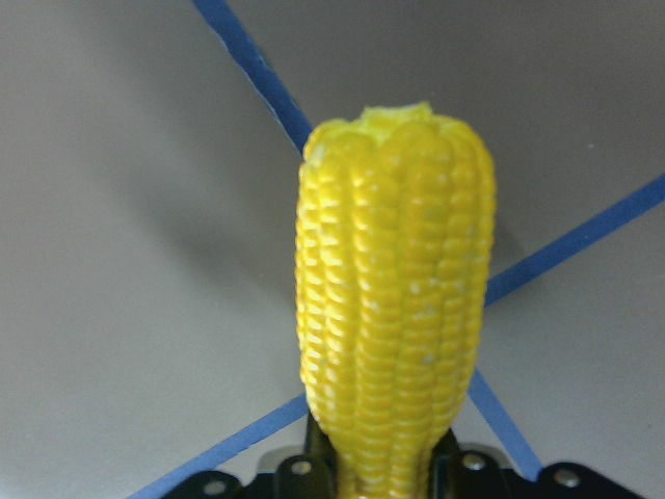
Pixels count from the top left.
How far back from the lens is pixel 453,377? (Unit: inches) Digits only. 4.7
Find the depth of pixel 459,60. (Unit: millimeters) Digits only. 173
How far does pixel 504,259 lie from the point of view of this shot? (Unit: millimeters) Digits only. 193
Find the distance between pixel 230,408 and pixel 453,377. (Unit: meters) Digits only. 0.124
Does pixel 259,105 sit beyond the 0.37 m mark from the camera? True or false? false
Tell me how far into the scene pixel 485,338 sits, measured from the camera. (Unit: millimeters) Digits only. 203
